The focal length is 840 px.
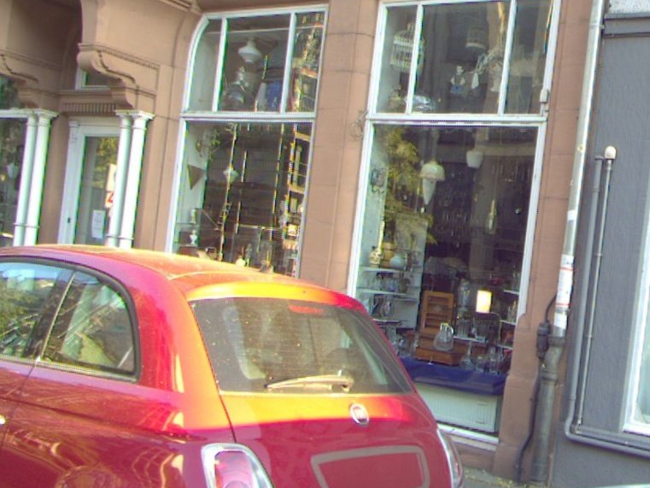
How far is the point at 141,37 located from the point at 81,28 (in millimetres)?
1471

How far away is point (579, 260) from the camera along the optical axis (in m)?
6.23

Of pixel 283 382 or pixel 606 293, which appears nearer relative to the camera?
pixel 283 382

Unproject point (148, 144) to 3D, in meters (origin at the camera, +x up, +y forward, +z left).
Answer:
(0.97, 9.55, 1.76)

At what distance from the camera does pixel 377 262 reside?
796 cm

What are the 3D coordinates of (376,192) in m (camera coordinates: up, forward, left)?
(0.47, 8.16, -0.51)

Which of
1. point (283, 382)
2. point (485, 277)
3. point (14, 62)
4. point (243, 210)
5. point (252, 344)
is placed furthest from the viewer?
point (243, 210)

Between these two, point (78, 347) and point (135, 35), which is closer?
point (78, 347)

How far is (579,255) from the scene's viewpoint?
6279 millimetres

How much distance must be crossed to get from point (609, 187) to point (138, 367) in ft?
11.6

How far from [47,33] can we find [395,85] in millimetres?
4337

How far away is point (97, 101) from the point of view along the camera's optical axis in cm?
1016

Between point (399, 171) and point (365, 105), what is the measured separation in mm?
1204

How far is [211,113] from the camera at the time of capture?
30.9ft

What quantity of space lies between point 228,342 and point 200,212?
6.79 meters

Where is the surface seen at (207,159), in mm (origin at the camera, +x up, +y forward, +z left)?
(887, 9991, 1223)

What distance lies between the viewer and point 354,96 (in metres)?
7.99

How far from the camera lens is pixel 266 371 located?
351 cm

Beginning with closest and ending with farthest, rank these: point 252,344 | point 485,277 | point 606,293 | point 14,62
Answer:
point 252,344 → point 606,293 → point 14,62 → point 485,277

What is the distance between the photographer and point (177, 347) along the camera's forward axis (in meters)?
3.05

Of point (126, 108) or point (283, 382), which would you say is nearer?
point (283, 382)

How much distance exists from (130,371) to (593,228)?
11.1 feet

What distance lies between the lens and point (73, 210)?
10.6m
